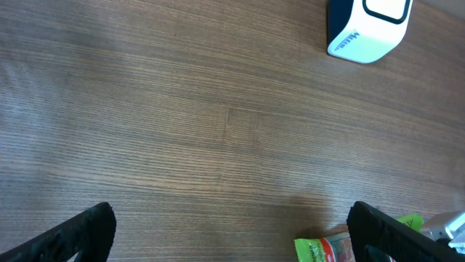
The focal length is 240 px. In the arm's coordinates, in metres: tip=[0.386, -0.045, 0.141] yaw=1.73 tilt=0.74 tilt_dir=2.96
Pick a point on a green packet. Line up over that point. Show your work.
Green packet: at (327, 249)
Where the gripper would land: (187, 198)
Error right in the picture: about 0.145 m
Error up in the picture: about -0.052 m
Picture right, in the arm's axes = (cos(yaw), sin(yaw)) = (cos(1.73), sin(1.73)) = (-0.159, 0.987)
Picture up, in the arm's axes = (-sin(yaw), cos(yaw)) = (-0.987, -0.159)
Move = error right * picture right + error up * picture up = 0.145 * (-0.159, 0.987) + (-0.052) * (-0.987, -0.159) = (0.028, 0.151) m
New position = tip + move = (0.386, -0.045) + (0.028, 0.151) = (0.414, 0.106) m
Distance to move = sqrt(0.028^2 + 0.151^2) = 0.154 m
Lined up before moving (within 0.02 m)? 0.154 >= 0.02, so no
